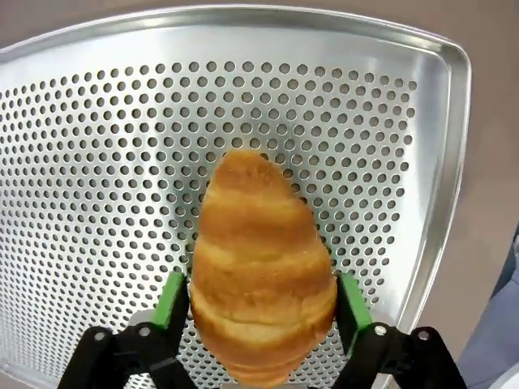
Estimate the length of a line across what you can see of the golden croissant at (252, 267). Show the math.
Actual span: about 6.1 cm
Edges: (193, 259), (334, 280)
Apparent span = sqrt((334 - 193)^2 + (280 - 259)^2) = 143 px
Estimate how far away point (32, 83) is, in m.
0.119
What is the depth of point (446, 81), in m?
0.120
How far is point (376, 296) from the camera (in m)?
0.163
